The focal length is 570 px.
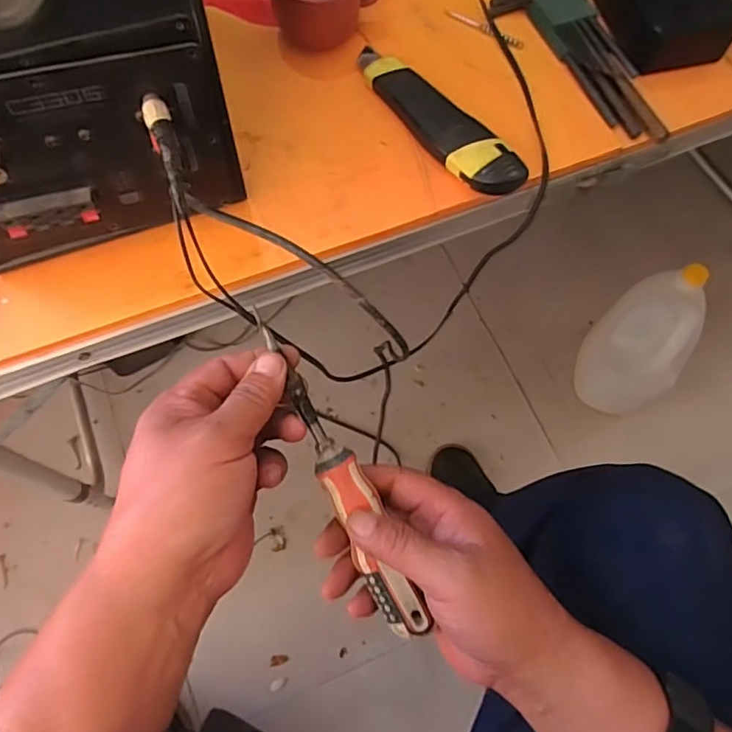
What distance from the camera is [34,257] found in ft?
1.164

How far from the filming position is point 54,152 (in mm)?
282

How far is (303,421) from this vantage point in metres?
0.316

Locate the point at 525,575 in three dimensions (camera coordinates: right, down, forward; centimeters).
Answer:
(8.2, 10.8, 29.3)

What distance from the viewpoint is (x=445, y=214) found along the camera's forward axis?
389 mm

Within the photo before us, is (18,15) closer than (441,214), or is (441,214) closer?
(18,15)

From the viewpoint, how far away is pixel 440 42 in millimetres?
442

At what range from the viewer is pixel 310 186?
0.394 metres

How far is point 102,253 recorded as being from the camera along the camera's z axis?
36.2 centimetres

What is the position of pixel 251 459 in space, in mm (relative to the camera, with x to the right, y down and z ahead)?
(-56, 46, 278)

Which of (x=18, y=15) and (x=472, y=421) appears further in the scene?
(x=472, y=421)

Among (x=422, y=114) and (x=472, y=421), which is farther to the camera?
(x=472, y=421)

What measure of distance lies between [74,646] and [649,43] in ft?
1.710

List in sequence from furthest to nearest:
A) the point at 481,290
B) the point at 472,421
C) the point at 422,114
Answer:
the point at 481,290, the point at 472,421, the point at 422,114

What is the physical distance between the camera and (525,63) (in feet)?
1.450

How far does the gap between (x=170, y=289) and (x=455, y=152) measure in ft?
0.688

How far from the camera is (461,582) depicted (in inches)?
10.88

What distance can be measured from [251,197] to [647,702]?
0.364 meters

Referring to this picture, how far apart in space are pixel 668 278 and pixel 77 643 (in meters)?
0.795

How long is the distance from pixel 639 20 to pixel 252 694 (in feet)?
2.756

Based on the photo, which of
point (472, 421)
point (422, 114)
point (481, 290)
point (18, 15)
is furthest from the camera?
point (481, 290)

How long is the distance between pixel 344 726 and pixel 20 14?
0.796m

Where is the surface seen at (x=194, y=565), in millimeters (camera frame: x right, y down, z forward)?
(-76, 89, 252)
